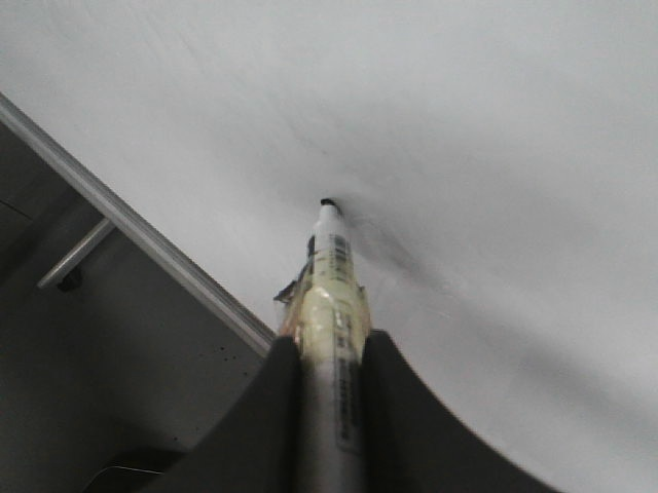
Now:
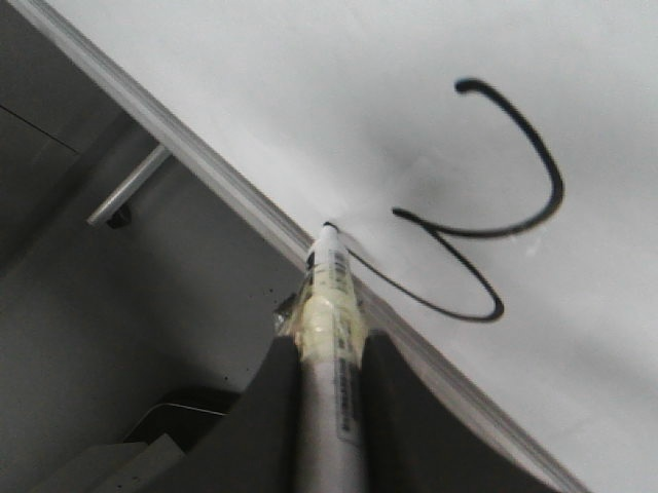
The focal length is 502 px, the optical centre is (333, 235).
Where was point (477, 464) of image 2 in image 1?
on the gripper
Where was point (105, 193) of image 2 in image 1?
[55, 257]
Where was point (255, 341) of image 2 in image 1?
[206, 400]
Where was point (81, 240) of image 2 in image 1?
[29, 305]
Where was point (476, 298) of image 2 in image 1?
hidden
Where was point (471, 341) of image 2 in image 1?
hidden
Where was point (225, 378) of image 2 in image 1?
[175, 439]
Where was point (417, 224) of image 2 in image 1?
hidden
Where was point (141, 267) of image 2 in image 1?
[90, 330]
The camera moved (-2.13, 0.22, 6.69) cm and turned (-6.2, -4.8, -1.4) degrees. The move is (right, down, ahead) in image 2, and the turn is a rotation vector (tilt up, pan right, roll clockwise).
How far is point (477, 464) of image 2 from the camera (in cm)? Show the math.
In image 1: it moves with the camera, so can't triangulate
Depth by eye ≈ 6.7 cm
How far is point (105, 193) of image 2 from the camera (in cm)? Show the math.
In image 1: (55, 257)
Lens distortion: small
Corrected for the turn = (55, 257) rotated by (6.2, 4.8, 1.4) degrees = (107, 197)
Shift in y = 197 - 193 = 4 px, too small to triangulate
Depth by eye ≈ 118.9 cm
